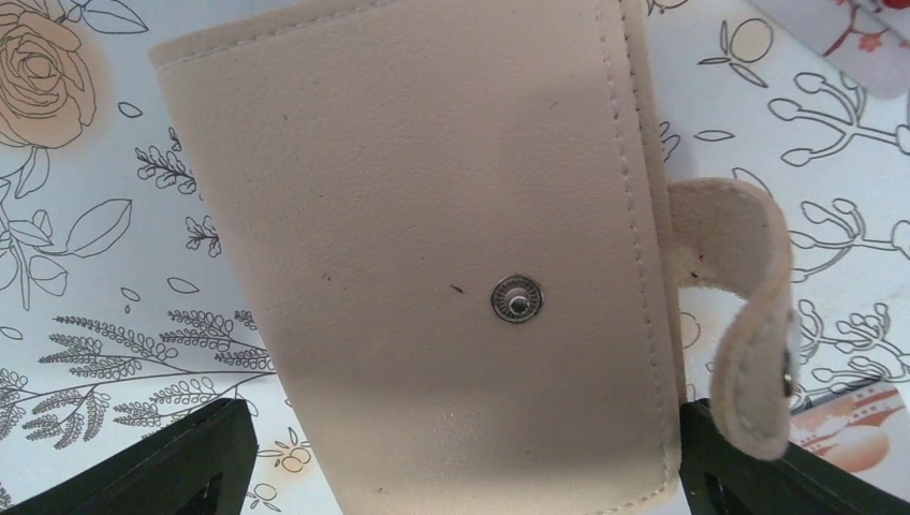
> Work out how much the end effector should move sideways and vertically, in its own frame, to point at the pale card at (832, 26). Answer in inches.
Go 2.3 in to the right and 2.9 in up.
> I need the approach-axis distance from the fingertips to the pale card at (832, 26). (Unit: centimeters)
About 1.3 cm, forward only.
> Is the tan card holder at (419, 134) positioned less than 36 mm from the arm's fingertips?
No.
